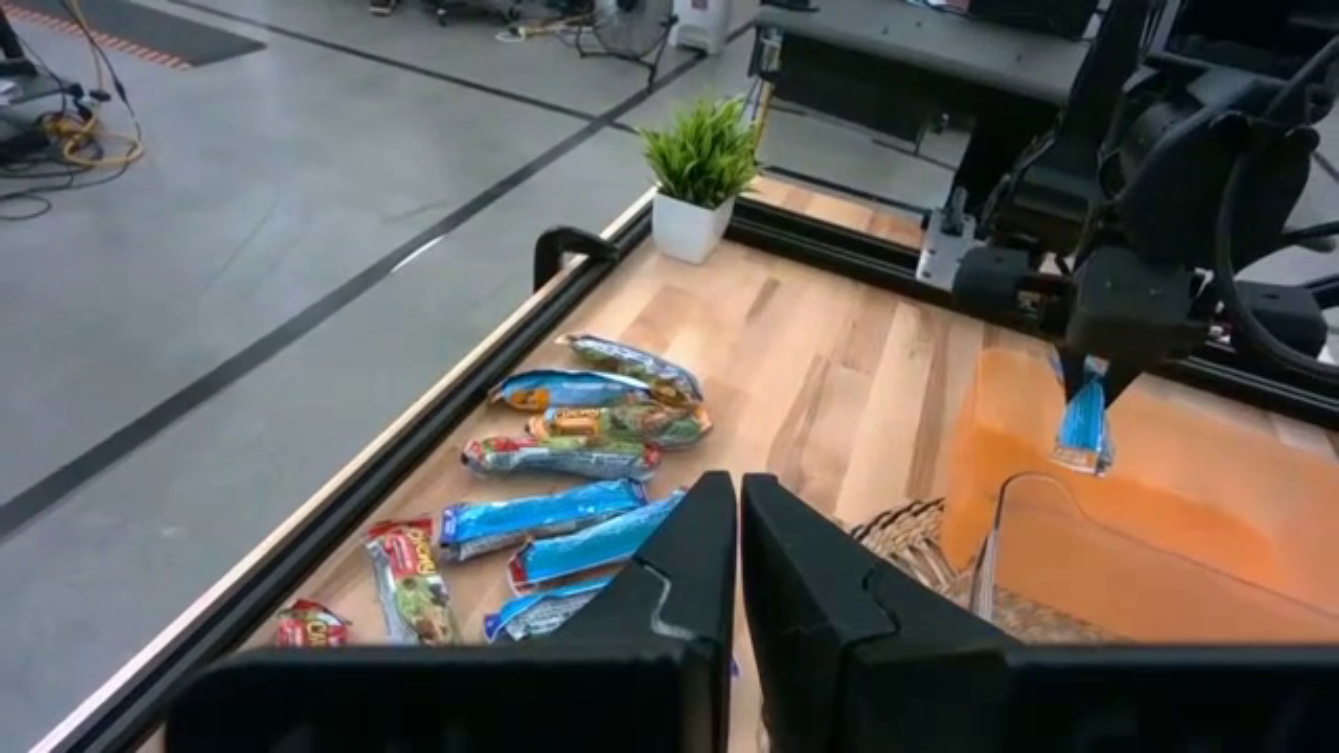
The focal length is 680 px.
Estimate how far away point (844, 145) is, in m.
3.147
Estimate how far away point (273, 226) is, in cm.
212.0
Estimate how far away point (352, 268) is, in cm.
200.7
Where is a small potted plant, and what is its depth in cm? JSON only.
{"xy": [699, 153], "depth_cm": 62.9}
